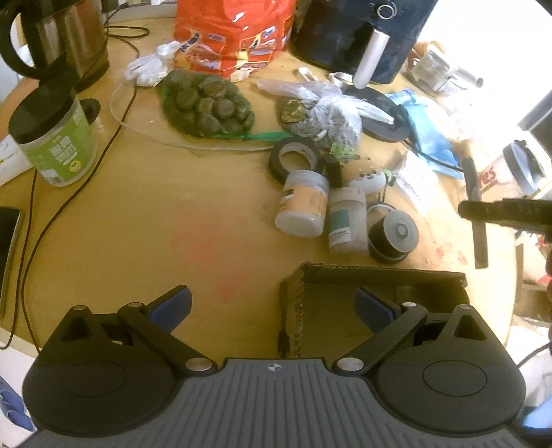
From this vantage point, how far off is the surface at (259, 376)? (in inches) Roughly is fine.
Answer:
It's 2 inches away.
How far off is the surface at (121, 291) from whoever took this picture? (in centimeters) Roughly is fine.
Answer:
It's 23 centimeters away.
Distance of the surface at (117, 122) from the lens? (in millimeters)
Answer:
301 millimeters, roughly.
